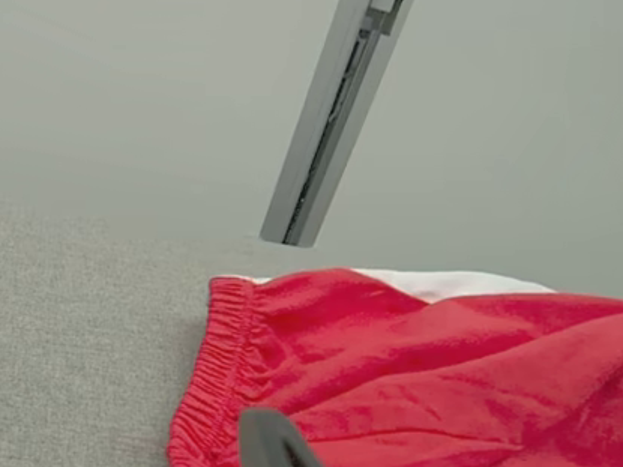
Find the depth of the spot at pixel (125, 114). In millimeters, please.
785 mm
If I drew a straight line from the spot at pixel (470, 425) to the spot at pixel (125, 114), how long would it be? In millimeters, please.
602 mm
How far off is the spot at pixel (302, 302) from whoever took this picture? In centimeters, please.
32 cm
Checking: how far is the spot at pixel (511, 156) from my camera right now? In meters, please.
0.92 m
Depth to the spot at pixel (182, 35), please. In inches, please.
30 in
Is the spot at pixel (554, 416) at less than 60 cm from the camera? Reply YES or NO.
YES
